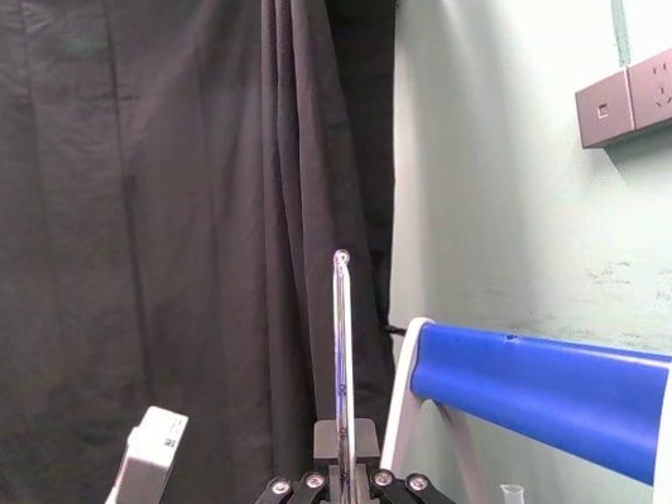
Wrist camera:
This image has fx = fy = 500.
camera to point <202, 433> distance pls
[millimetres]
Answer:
1134
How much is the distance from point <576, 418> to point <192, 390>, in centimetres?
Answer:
97.6
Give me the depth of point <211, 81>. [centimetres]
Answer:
118.6
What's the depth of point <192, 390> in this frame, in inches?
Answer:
44.8
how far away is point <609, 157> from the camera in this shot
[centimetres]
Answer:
74.3
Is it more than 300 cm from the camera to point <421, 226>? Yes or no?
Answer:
No.
